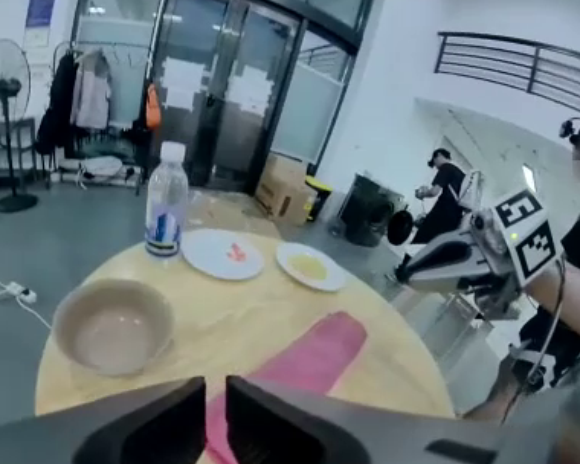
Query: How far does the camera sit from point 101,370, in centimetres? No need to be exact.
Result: 13 centimetres
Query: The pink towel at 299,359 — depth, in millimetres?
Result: 276 millimetres
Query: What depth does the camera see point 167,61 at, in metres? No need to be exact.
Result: 2.11 metres
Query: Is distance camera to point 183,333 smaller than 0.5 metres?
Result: Yes
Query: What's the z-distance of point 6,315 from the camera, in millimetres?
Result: 496 millimetres
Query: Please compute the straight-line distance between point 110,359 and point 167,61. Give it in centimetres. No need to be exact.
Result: 309 centimetres
